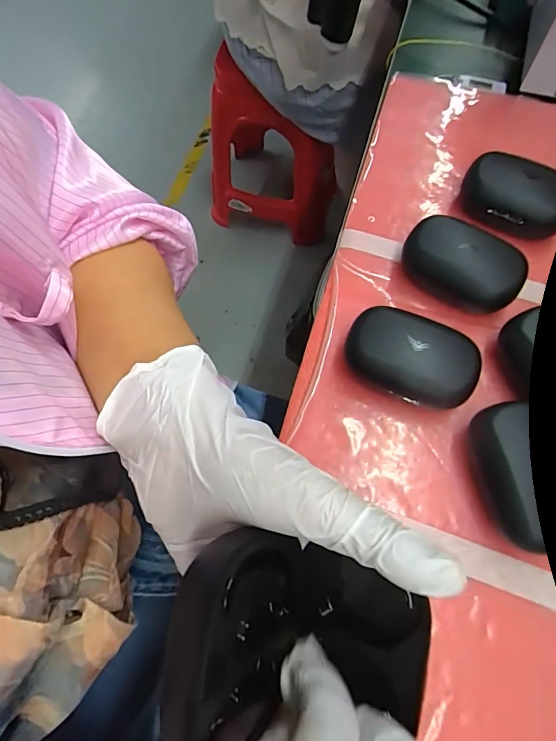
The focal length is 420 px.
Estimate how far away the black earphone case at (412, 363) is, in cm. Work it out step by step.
Opposite edges: (348, 332), (477, 382)
Actual span ≈ 9.4 cm
Span in the image = √((477 − 348)² + (382 − 332)²) = 138 px
Depth = focal length × actual span / span in the image = 420 × 9.4 / 138 = 28.6 cm
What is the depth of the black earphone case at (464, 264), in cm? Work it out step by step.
Opposite edges: (407, 237), (519, 293)
Actual span ≈ 9.3 cm
Span in the image = √((519 − 407)² + (293 − 237)²) = 125 px
Depth = focal length × actual span / span in the image = 420 × 9.3 / 125 = 31.2 cm
